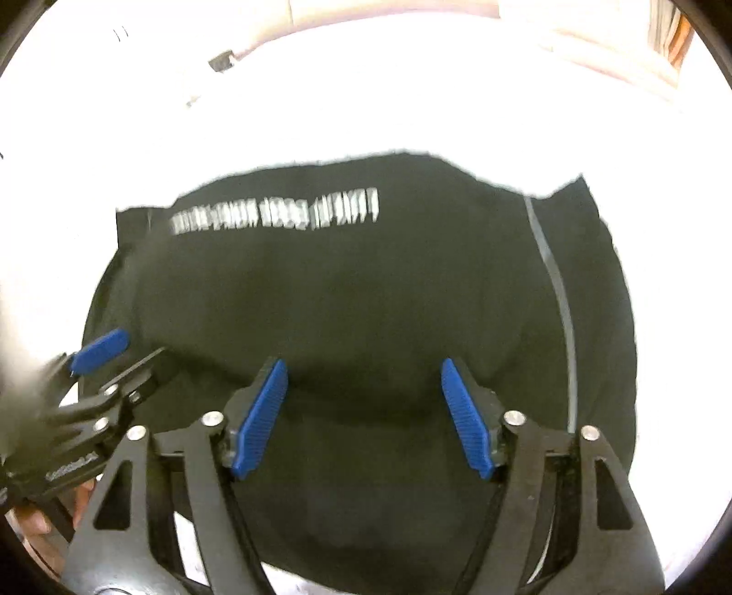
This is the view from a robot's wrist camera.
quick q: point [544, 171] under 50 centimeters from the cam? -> yes
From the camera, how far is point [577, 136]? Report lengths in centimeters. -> about 32.1 centimeters
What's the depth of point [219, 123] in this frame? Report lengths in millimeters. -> about 561 millimeters
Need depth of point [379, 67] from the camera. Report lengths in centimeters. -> about 53.7 centimeters
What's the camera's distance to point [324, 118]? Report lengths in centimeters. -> about 42.9 centimeters
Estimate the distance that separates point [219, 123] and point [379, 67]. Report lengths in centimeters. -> about 44.9 centimeters
